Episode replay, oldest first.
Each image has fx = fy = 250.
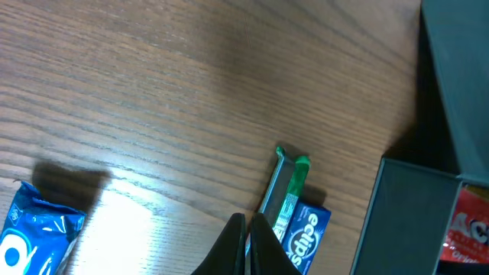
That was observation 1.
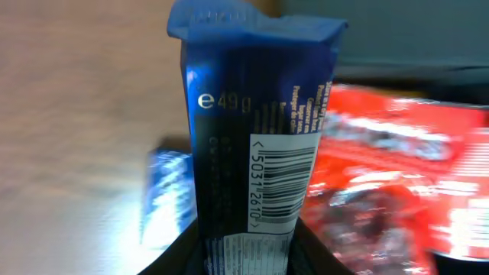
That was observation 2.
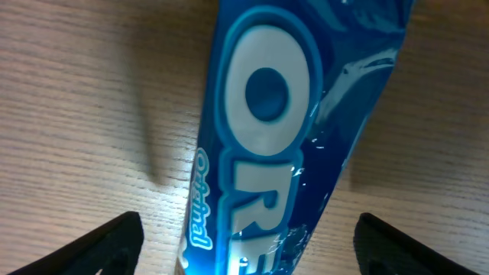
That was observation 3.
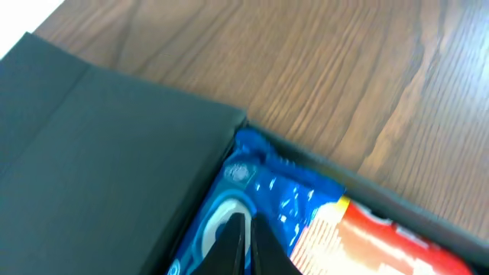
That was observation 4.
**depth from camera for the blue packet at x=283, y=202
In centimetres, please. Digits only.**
10.7

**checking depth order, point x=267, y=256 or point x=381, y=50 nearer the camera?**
point x=267, y=256

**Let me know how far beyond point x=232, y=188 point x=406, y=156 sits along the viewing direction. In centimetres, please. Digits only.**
9.7

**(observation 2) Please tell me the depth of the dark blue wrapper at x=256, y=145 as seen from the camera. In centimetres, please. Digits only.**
5.7

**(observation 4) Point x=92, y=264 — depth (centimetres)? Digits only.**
12.2

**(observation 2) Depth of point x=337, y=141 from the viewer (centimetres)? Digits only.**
18.6

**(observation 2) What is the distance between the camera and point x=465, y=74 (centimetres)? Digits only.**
17.6

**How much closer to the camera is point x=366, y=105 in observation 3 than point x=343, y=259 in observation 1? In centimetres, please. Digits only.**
21.3

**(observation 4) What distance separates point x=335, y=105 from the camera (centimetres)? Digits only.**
21.9

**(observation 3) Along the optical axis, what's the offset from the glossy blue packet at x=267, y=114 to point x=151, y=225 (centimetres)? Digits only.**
6.2

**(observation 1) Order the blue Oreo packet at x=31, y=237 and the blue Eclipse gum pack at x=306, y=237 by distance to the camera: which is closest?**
blue Oreo packet

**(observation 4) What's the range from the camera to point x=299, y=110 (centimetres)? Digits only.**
21.8

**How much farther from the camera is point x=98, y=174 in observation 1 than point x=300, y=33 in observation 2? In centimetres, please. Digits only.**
15.5

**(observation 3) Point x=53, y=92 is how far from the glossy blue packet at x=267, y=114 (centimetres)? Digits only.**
9.0

